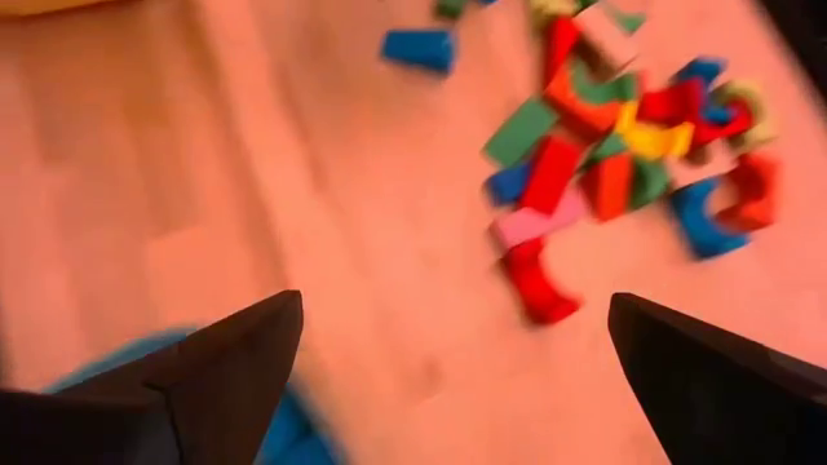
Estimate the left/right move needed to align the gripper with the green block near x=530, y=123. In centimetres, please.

8.4 right

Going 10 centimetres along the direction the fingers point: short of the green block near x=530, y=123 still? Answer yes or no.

yes

